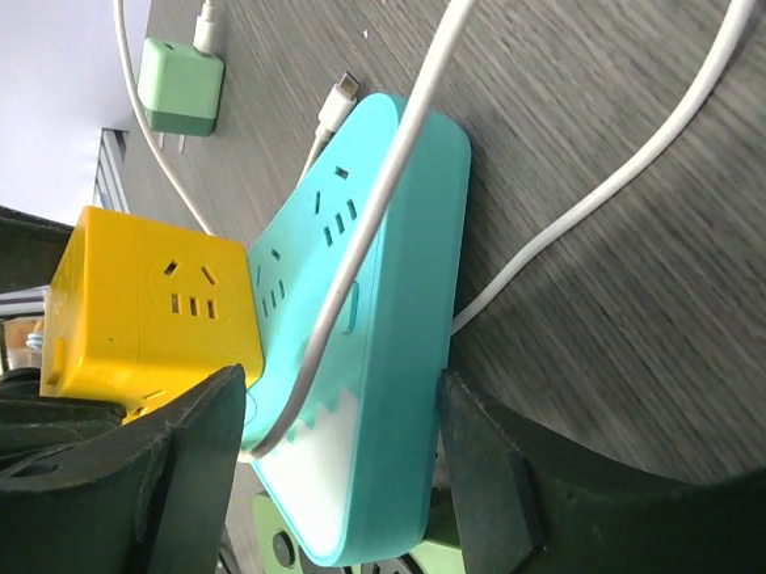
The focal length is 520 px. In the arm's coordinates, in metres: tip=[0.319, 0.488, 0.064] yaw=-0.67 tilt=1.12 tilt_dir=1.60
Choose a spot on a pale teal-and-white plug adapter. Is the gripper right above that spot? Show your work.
Pale teal-and-white plug adapter: at (181, 75)
Where the gripper would land: (338, 375)
Offset right in the image ≈ -0.169 m
Offset up in the image ≈ 0.131 m
Image right, in the arm's axes = (cos(yaw), sin(yaw)) = (cos(-0.67), sin(-0.67)) = (0.784, -0.621)
Image up, in the arm's axes = (-sin(yaw), cos(yaw)) = (0.621, 0.784)
Move = offset right · image right + offset up · image up = -0.169 · (0.784, -0.621) + 0.131 · (0.621, 0.784) = (-0.051, 0.208) m
Goal = tip + move = (0.319, 0.488) + (-0.051, 0.208) = (0.268, 0.696) m
Distance to move = √((-0.051)² + 0.208²) = 0.214 m
Lined up (within 0.02 m)? 0.214 ≥ 0.02, so no
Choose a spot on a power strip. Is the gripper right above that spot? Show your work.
Power strip: at (348, 478)
Where the gripper would land: (338, 375)
Offset right in the image ≈ 0.016 m
Offset up in the image ≈ -0.023 m
Image right, in the arm's axes = (cos(yaw), sin(yaw)) = (cos(-0.67), sin(-0.67)) = (0.784, -0.621)
Image up, in the arm's axes = (-sin(yaw), cos(yaw)) = (0.621, 0.784)
Move = offset right · image right + offset up · image up = 0.016 · (0.784, -0.621) + (-0.023) · (0.621, 0.784) = (-0.002, -0.028) m
Goal = tip + move = (0.319, 0.488) + (-0.002, -0.028) = (0.317, 0.460) m
Distance to move = √((-0.002)² + (-0.028)²) = 0.028 m
Lined up (within 0.02 m)? 0.028 ≥ 0.02, so no
